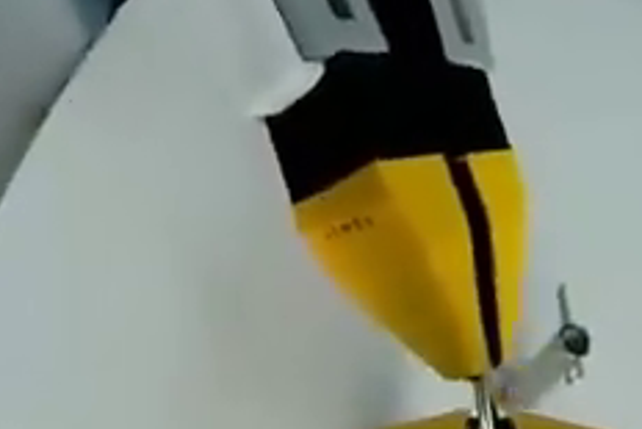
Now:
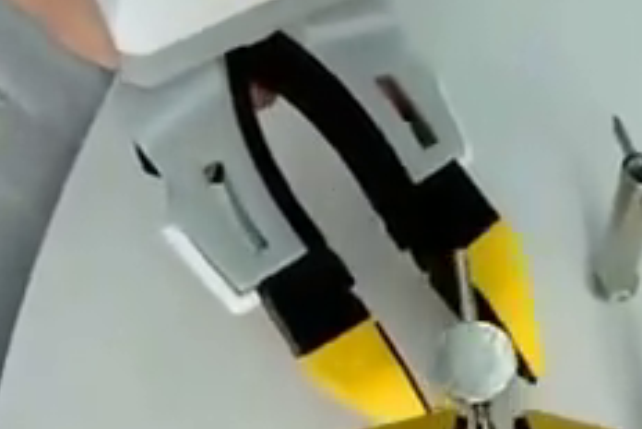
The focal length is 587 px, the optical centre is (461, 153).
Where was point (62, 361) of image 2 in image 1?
[4, 330]
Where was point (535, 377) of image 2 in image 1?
out of view
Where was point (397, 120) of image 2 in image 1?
moved
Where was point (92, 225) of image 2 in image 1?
[50, 197]
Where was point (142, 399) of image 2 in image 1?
[82, 392]
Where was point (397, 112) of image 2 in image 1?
moved
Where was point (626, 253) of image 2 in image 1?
[537, 378]
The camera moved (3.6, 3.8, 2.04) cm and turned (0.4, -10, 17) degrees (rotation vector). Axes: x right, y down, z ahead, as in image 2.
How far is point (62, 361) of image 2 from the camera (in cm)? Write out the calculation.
Match in image 1: (4, 330)
Lens distortion: too large to triangulate
Estimated depth ≈ 18.8 cm
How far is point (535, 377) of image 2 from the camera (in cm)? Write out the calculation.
Match in image 1: out of view, so can't triangulate
Estimated depth ≈ 17.6 cm
